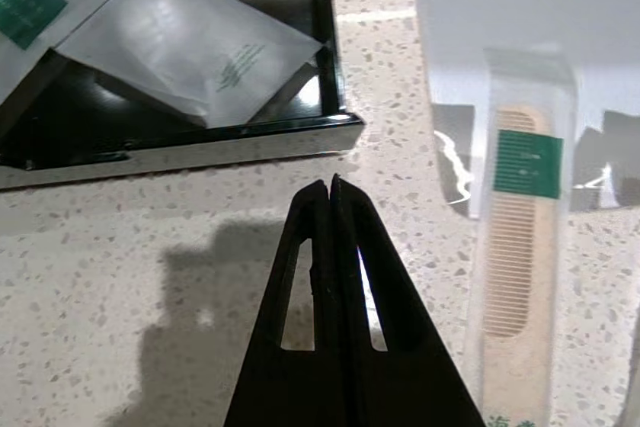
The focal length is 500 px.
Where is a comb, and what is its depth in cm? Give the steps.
Pixel: (520, 286)
Opposite edges: (476, 260), (557, 265)
Apparent size = sqrt((557 - 476)^2 + (265 - 260)^2) = 81 px
Physical size: about 3.5 cm
Depth = focal length * physical size / apparent size = 500 * 3.5 / 81 = 21.6 cm
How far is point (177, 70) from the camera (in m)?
0.20
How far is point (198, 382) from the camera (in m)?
0.21
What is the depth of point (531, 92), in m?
0.23
